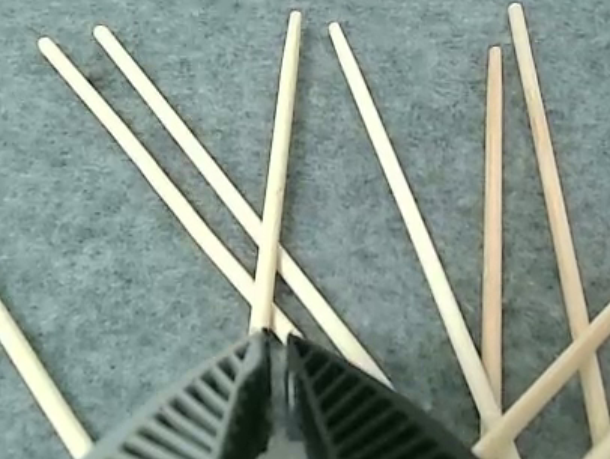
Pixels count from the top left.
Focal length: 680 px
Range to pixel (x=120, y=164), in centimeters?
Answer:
The camera is 22.9 centimeters from pixel (x=120, y=164).
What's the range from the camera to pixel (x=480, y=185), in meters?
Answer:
I'd estimate 0.227 meters.
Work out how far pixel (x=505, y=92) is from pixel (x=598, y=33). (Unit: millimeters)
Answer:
Close to 52 millimeters.
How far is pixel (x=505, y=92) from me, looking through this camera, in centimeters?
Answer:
About 24.8 centimeters.
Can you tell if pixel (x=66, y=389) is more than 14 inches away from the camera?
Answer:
No.
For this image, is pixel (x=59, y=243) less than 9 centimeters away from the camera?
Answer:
No.
